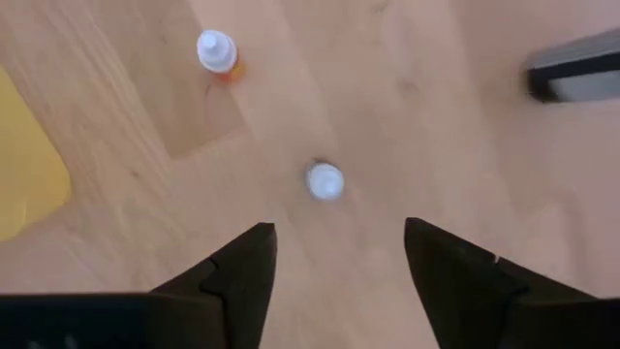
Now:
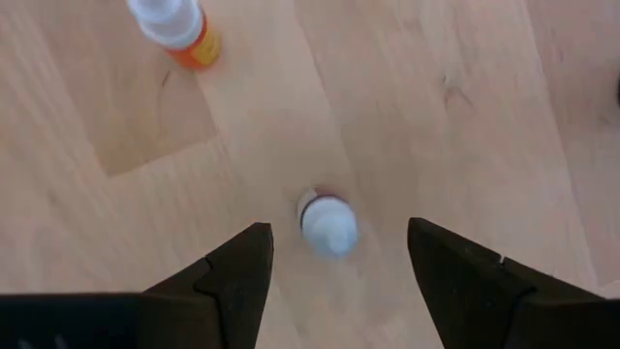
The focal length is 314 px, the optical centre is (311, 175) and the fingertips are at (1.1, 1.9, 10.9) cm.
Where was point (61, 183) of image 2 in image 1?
[140, 165]
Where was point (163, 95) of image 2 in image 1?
[206, 100]
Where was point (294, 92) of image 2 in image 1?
[297, 94]
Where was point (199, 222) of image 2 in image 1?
[236, 188]
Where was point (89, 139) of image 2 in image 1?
[157, 133]
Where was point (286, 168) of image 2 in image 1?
[293, 146]
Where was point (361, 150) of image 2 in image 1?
[344, 131]
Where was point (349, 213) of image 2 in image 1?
[337, 172]
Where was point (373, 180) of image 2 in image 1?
[354, 152]
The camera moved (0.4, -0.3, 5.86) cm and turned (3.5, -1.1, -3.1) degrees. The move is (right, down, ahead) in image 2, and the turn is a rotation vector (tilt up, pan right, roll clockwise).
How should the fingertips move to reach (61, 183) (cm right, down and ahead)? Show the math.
In image 1: (140, 165)
Lens distortion: small
With the camera's turn undone = (140, 165) rotated by (-3.5, 1.1, 3.1) degrees = (148, 175)
Disparity in x = 148 - 61 = 87 px
Pixels from centre = 148 - 311 = -163 px
Depth = (focal length × move right - pixels from centre × move ahead) / disparity = (314 × 0.4 - (-163) × 5.86) / 87 = (125.6 - (-955.18)) / 87 = 1080.78 / 87 = 12.4 cm
Right of the camera = (x - centre x) × depth / focal length = (61 - 311) × 12.4 / 314 = -9.9 cm
Down from the camera = (y - centre y) × depth / focal length = (183 - 175) × 12.4 / 314 = 0.3 cm
From the fingertips = (right, down, depth) - fingertips = (-9.9, 0.3, 12.4) - (1.1, 1.9, 10.9) = (-11.0, -1.6, 1.5) cm
Is that point where the fingertips would close? no
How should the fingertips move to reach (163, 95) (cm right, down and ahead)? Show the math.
In image 1: (206, 100)
Lens distortion: small
With the camera's turn undone = (206, 100) rotated by (-3.5, 1.1, 3.1) degrees = (218, 115)
Disparity in x = 218 - 163 = 55 px
Pixels from centre = 218 - 311 = -93 px
Depth = (focal length × move right - pixels from centre × move ahead) / disparity = (314 × 0.4 - (-93) × 5.86) / 55 = (125.6 - (-544.98)) / 55 = 670.58 / 55 = 12.2 cm
Right of the camera = (x - centre x) × depth / focal length = (163 - 311) × 12.2 / 314 = -5.8 cm
Down from the camera = (y - centre y) × depth / focal length = (95 - 175) × 12.2 / 314 = -3.1 cm
From the fingertips = (right, down, depth) - fingertips = (-5.8, -3.1, 12.2) - (1.1, 1.9, 10.9) = (-6.9, -5.0, 1.3) cm
Is that point where the fingertips would close? no
